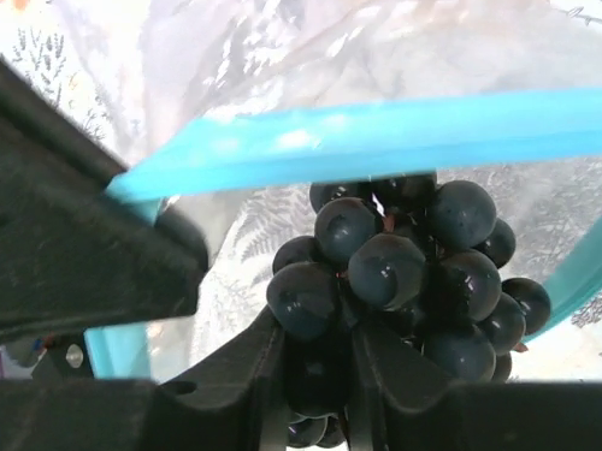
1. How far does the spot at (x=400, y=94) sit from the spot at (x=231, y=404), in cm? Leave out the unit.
22.8
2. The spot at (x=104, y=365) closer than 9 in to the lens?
Yes.
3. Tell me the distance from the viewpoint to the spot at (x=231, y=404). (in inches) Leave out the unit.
2.6
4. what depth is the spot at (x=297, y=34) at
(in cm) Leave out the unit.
29.9
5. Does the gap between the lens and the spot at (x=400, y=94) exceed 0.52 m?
No.
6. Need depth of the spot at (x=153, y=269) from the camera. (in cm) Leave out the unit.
8.5
